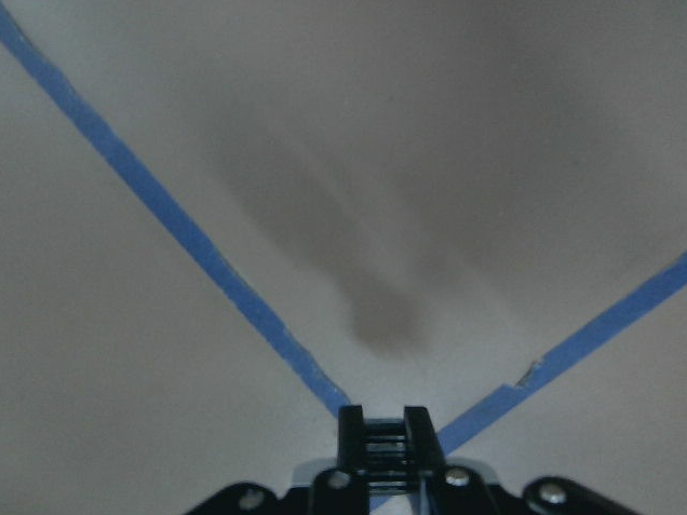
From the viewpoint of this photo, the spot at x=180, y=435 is 202 mm away.
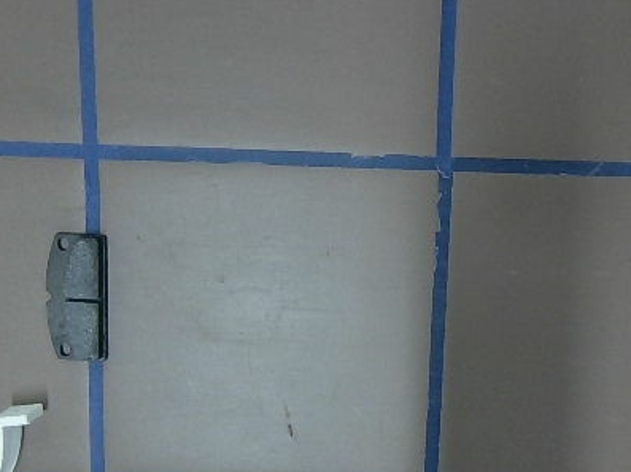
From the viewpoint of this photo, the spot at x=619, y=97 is 479 mm away.
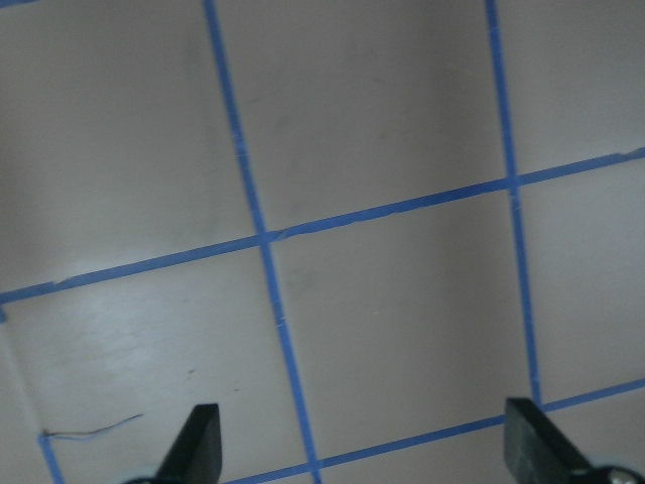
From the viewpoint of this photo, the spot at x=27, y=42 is 384 mm away.
